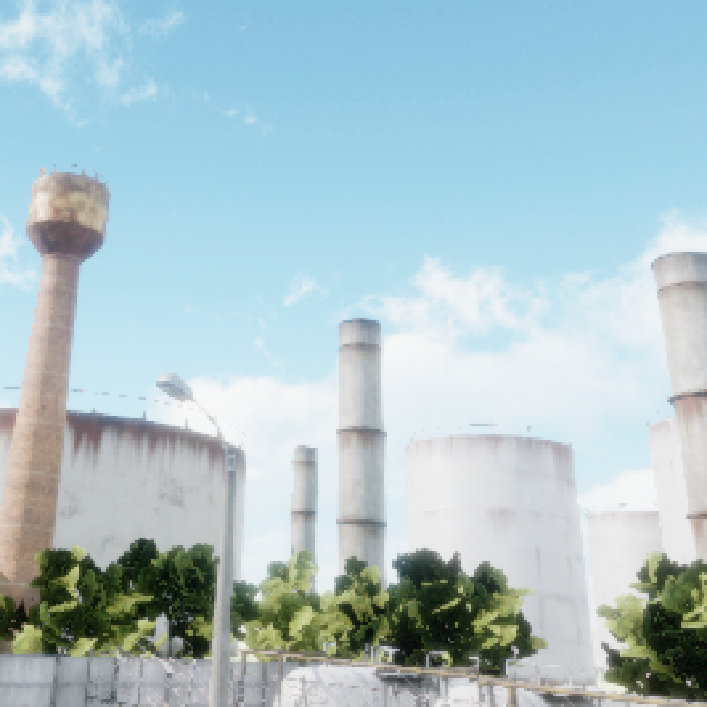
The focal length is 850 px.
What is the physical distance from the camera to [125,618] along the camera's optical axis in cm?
3537

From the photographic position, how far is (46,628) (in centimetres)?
3578

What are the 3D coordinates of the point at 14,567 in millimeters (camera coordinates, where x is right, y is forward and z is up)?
(-27270, 64902, -17079)

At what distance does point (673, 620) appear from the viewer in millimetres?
44124

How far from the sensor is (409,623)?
4718cm

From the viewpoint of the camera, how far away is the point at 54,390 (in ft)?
230

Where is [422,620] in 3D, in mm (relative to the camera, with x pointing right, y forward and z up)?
(2569, 43450, -12543)

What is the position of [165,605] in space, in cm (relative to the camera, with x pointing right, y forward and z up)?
(-935, 4065, -1191)

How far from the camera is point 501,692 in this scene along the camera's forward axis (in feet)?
95.0

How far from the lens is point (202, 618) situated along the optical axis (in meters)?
41.5

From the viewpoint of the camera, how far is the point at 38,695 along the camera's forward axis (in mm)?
28814

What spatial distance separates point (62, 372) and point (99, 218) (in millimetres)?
14944

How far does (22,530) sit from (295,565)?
1203 inches

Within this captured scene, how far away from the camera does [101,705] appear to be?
3121 cm

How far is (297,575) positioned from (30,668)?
19364 millimetres
